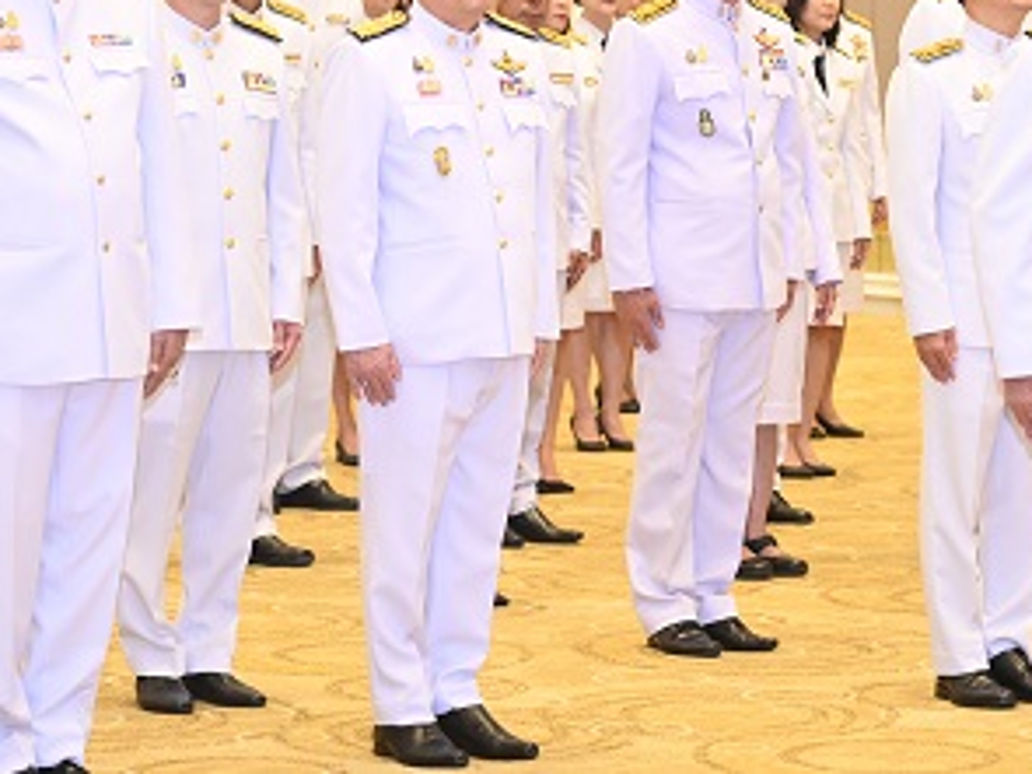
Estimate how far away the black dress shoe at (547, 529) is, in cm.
1322.1
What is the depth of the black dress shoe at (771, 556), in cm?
1255.1
